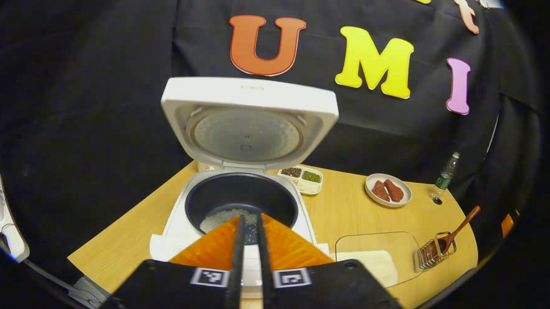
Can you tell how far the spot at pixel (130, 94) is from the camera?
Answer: about 57 centimeters
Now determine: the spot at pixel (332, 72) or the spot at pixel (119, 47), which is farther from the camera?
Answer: the spot at pixel (332, 72)
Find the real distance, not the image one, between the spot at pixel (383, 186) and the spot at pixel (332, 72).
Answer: about 54 centimeters
